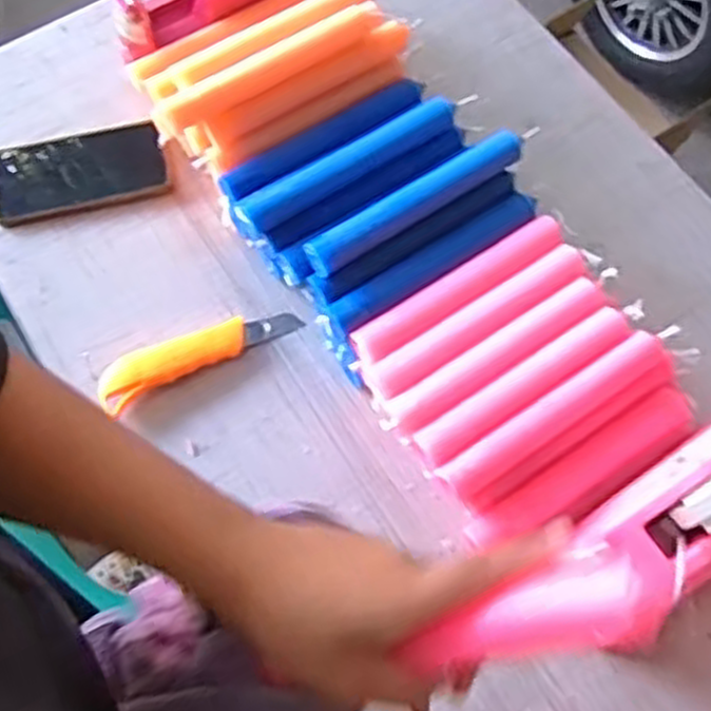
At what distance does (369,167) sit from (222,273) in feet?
0.521

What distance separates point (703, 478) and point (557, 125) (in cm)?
36.0

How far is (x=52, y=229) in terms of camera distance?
0.712 metres

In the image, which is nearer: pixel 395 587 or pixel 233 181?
pixel 395 587

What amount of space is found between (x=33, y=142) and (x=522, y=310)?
461 mm

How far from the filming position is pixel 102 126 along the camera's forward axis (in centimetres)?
73.4

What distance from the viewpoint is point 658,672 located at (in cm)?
66.2

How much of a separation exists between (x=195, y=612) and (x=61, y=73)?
21.33 inches

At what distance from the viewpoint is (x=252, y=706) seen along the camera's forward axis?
41.7cm

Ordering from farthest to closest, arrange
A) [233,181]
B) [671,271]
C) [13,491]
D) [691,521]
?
1. [671,271]
2. [233,181]
3. [691,521]
4. [13,491]

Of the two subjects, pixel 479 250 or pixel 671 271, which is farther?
pixel 671 271

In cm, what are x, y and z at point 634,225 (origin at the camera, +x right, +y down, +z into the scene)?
(25.4, -12.3, 77.2)

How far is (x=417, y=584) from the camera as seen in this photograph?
1.260 feet

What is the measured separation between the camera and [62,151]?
0.728 meters

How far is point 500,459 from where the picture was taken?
2.025 feet

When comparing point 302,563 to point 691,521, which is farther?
point 691,521

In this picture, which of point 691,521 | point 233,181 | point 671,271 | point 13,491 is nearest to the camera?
point 13,491

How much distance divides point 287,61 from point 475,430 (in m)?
0.326

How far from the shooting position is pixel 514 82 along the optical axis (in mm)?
804

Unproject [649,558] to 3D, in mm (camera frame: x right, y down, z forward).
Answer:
(197, 133, 609)

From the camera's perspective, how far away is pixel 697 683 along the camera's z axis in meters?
0.661

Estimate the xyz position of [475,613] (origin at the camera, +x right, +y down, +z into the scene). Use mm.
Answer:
(50, 108, 381)

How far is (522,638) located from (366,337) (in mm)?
288
